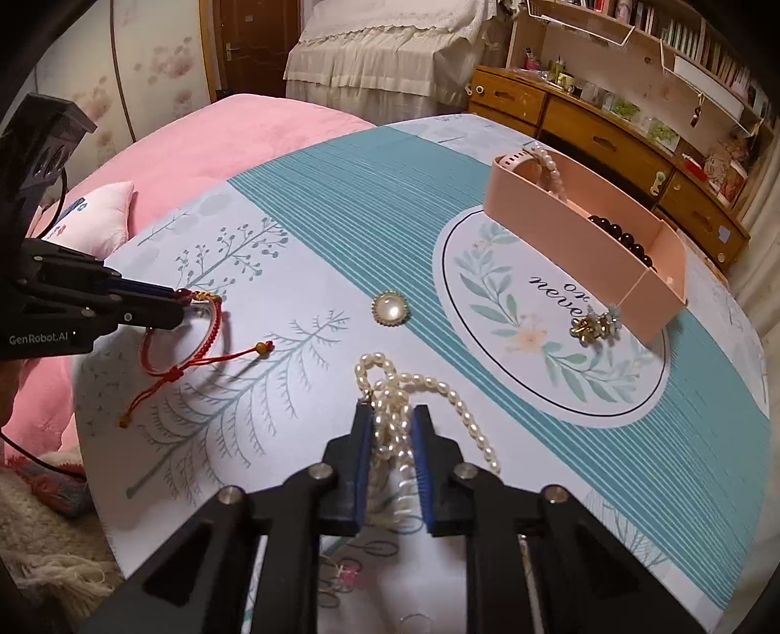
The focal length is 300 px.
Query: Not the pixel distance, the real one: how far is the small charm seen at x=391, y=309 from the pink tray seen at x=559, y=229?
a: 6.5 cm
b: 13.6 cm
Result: b
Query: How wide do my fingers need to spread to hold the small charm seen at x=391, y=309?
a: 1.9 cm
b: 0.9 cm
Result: a
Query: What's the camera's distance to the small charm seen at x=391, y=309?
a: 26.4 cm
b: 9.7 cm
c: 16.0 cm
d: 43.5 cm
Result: c
